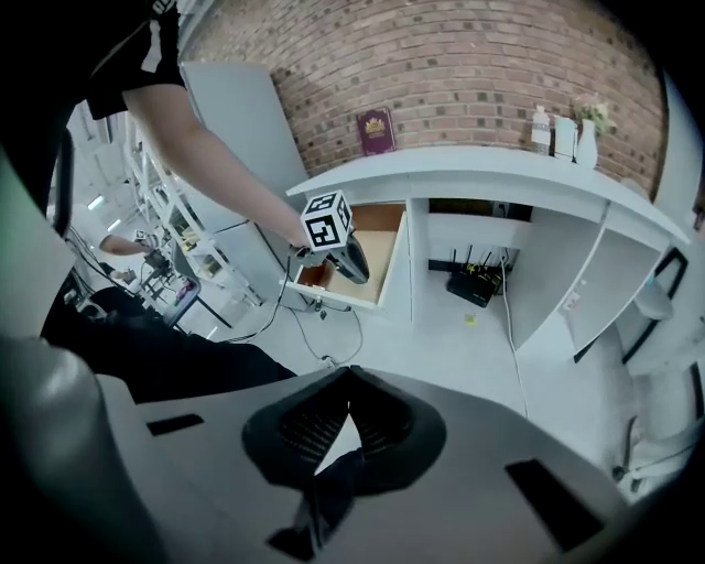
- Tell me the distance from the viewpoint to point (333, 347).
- 33.7 inches
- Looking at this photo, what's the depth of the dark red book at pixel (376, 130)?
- 24.1 inches
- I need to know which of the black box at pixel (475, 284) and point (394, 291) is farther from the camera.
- the black box at pixel (475, 284)
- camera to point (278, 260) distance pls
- 33.1 inches
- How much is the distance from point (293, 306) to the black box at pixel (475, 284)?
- 45.4 inches
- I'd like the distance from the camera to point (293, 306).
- 43.6 inches
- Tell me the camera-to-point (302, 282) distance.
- 20.2 inches
